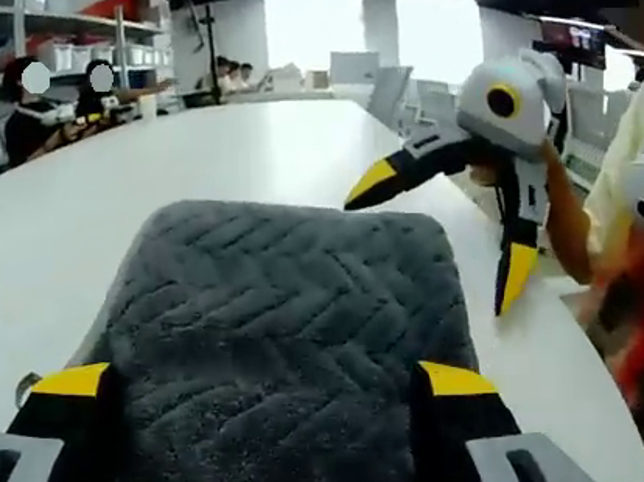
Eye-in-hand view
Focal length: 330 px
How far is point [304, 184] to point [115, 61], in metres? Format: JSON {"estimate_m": 3.553}
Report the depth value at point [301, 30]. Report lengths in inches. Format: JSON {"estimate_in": 203.8}
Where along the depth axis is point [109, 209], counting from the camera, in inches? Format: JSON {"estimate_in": 14.8}
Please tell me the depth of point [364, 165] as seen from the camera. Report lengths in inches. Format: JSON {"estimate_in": 21.4}
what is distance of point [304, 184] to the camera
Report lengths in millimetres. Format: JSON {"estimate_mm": 454}
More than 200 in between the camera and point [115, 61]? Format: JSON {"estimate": false}
